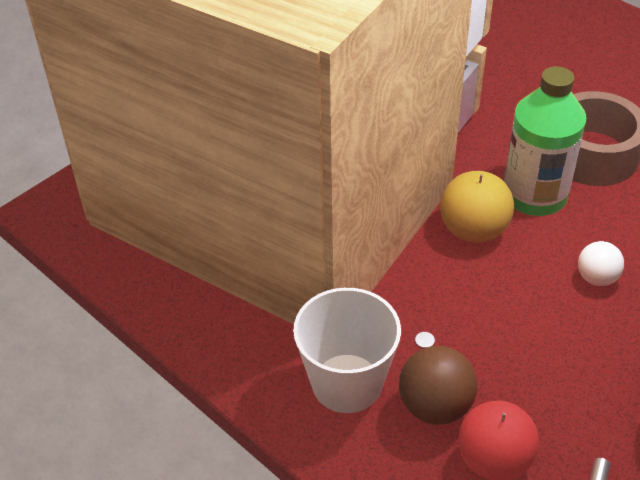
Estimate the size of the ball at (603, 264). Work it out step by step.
Actual size ≈ 4.1 cm
Opposite edges: (578, 264), (623, 264)
Apparent size = 623 - 578 = 45 px
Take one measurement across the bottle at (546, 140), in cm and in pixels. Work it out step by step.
Actual size ≈ 6.8 cm
Opposite edges: (511, 133), (579, 148)
Apparent size = √((579 - 511)² + (148 - 133)²) = 70 px
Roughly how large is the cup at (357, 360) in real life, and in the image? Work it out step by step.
Actual size ≈ 10.3 cm
Opposite edges: (332, 289), (372, 402)
Apparent size = √((372 - 332)² + (402 - 289)²) = 120 px
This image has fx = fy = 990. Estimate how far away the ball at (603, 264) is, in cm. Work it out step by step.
Distance = focal length × actual size / apparent size = 990 × 4.1 / 45 = 90.2 cm
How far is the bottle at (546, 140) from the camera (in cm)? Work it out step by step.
Distance = focal length × actual size / apparent size = 990 × 6.8 / 70 = 96.2 cm
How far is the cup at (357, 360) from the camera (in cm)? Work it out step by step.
Distance = focal length × actual size / apparent size = 990 × 10.3 / 120 = 85.0 cm
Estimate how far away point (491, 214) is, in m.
0.953
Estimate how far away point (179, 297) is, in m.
0.958
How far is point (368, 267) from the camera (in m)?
0.923
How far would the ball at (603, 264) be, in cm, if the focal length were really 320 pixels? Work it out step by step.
Distance = focal length × actual size / apparent size = 320 × 4.1 / 45 = 29.2 cm
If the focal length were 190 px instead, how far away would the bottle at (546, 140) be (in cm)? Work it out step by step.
Distance = focal length × actual size / apparent size = 190 × 6.8 / 70 = 18.5 cm
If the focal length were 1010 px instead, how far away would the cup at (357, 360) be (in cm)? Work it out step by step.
Distance = focal length × actual size / apparent size = 1010 × 10.3 / 120 = 86.7 cm
